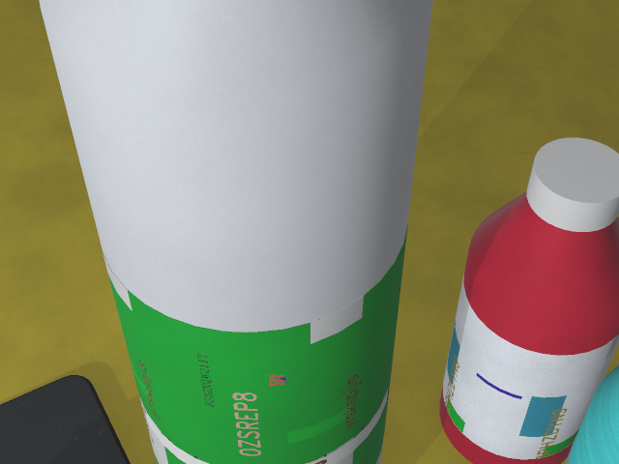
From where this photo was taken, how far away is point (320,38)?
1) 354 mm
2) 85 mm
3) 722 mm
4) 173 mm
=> 4
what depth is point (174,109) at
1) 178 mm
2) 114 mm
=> 1
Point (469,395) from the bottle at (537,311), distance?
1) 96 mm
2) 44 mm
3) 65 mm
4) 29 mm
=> 3
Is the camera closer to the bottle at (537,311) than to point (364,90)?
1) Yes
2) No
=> 2
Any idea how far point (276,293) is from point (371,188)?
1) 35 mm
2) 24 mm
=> 1
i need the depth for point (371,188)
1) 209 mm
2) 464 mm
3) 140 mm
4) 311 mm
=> 1
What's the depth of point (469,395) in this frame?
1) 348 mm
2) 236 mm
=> 1
